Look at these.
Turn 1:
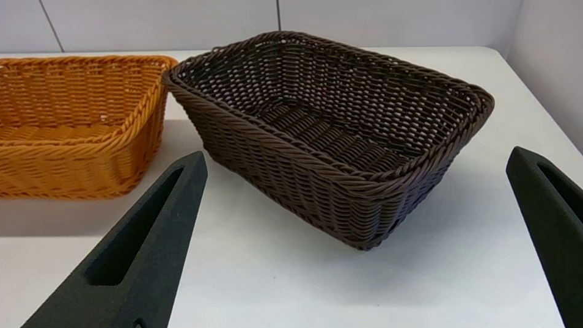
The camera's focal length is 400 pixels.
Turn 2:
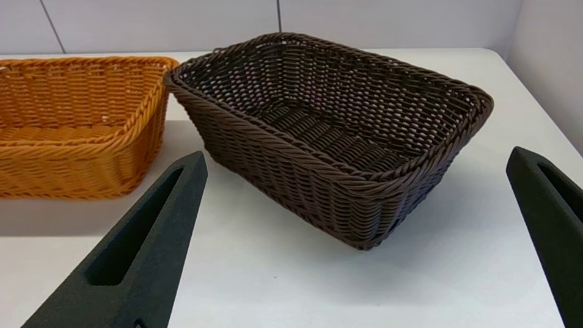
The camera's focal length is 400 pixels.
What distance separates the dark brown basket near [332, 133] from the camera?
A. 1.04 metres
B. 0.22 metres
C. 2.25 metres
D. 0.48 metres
D
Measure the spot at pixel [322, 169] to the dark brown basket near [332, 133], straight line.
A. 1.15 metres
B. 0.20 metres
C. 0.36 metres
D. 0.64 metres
B
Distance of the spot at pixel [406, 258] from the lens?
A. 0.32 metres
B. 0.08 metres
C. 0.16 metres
A
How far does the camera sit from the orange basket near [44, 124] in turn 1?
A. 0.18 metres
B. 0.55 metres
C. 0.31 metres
B
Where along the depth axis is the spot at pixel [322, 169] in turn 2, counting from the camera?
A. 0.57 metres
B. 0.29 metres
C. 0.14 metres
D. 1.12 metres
B
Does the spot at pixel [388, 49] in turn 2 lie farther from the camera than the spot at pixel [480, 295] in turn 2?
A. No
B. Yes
B
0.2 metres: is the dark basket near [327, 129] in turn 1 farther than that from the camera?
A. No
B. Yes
B
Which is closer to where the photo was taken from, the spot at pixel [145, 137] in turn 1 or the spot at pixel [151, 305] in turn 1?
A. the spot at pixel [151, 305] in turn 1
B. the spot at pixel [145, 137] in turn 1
A
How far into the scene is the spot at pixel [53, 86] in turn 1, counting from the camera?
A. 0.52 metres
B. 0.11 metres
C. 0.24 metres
A
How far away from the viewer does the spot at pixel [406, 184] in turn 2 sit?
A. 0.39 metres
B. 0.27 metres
B
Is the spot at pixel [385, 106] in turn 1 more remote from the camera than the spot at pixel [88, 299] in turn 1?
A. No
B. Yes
B
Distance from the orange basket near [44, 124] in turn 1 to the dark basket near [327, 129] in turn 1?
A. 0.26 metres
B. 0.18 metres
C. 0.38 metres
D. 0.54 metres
C
